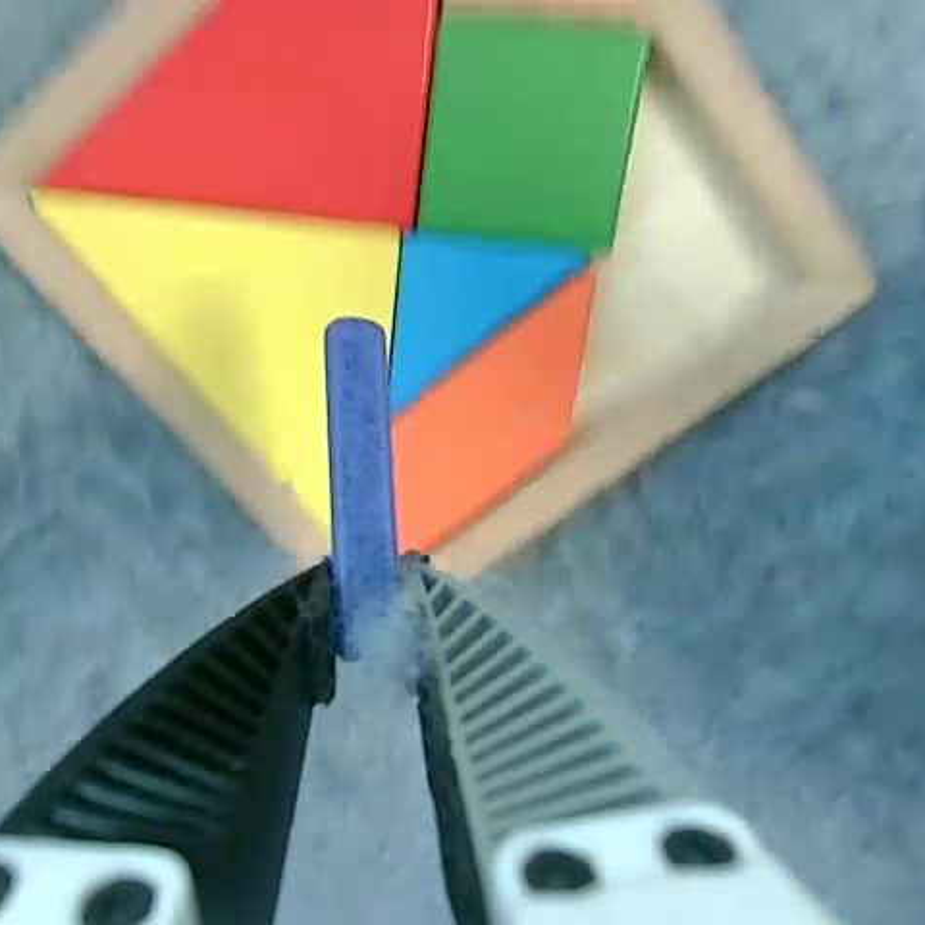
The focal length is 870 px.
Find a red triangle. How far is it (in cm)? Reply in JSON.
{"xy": [276, 106], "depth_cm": 15.3}
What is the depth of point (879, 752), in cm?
20.0
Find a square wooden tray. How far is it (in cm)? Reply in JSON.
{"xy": [823, 290], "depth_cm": 15.9}
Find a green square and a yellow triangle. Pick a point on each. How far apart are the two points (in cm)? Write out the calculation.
Green square: pixel (534, 126), depth: about 15.1 cm
Yellow triangle: pixel (237, 318), depth: about 16.7 cm
Difference across the image: about 6.2 cm
Depth difference = 16.7 - 15.1 = 1.6 cm
Distance = sqrt(difference across the image^2 + depth difference^2) = sqrt(6.2^2 + 1.6^2) = 6.4 cm
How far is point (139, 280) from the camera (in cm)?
16.5
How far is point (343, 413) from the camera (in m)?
0.131
